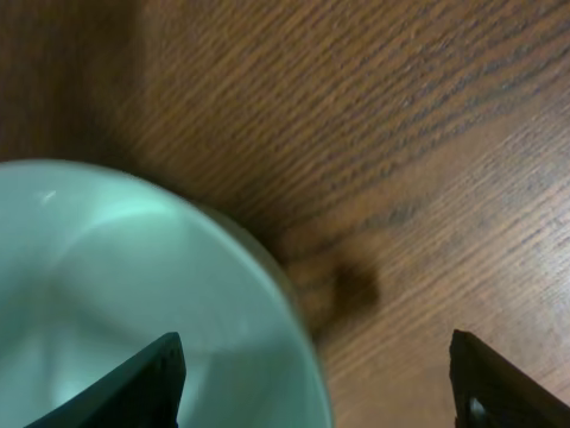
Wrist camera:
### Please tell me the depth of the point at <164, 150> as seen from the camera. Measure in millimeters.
124 millimeters

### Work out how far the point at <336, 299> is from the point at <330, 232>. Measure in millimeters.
22 millimeters

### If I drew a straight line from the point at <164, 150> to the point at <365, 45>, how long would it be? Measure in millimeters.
69 millimeters

